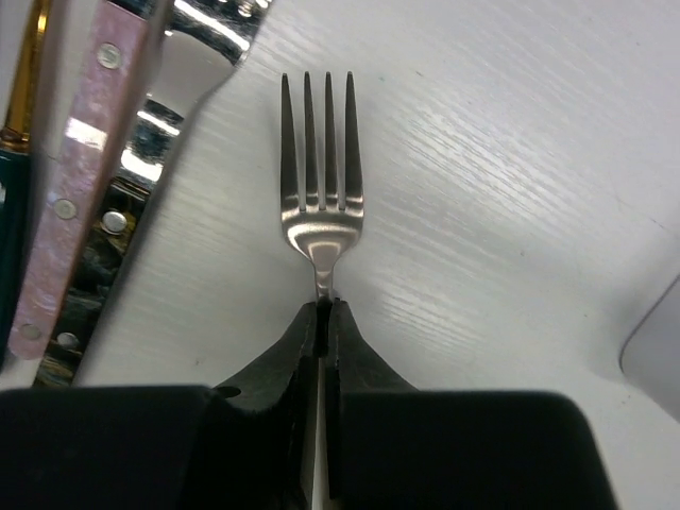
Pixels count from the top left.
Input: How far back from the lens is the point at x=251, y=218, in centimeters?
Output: That's 13 centimeters.
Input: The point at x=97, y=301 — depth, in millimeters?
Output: That's 132 millimeters.
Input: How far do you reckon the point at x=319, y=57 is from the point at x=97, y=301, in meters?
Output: About 0.10 meters.
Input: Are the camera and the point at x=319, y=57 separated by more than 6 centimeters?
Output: Yes.
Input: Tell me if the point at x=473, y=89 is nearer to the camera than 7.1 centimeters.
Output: No.
